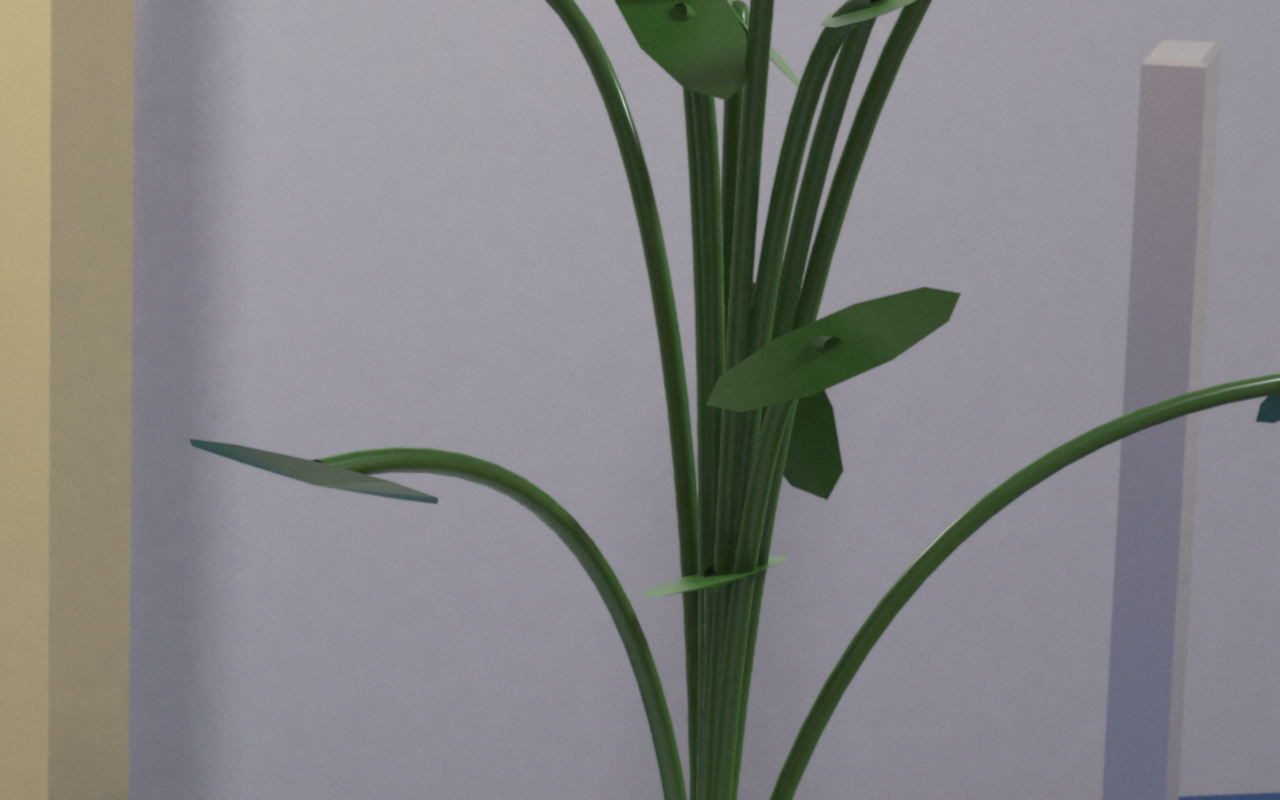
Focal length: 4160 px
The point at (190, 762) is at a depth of 3.79 meters.
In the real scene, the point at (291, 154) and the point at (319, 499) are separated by 0.32 meters, point to point.
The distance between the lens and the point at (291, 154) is 3.71 meters.
